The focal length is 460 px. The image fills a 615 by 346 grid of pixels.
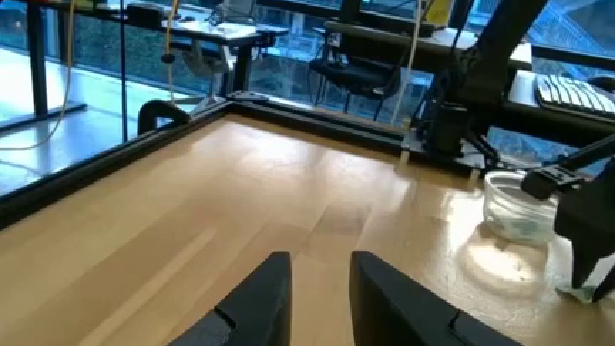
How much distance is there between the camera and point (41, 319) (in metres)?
0.293

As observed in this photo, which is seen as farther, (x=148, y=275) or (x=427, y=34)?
(x=427, y=34)

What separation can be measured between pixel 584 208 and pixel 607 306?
0.360 ft

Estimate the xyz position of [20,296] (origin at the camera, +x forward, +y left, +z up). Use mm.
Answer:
(306, 204, -88)

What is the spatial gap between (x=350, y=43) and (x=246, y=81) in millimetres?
1503

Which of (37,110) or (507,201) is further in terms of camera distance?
(37,110)

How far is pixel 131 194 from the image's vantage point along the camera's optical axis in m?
0.471

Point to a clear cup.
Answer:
(517, 205)

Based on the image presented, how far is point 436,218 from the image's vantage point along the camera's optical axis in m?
0.562

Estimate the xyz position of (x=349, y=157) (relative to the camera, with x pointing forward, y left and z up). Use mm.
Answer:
(699, -61, 23)

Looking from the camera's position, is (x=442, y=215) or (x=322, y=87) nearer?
(x=442, y=215)

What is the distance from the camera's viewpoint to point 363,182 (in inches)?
24.44

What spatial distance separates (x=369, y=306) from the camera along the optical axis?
87mm

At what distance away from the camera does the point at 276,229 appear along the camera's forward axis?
0.463m

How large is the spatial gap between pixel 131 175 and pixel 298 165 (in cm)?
22.3

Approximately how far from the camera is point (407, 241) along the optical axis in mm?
496

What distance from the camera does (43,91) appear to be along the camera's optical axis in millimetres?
2606

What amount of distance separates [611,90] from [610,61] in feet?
5.027
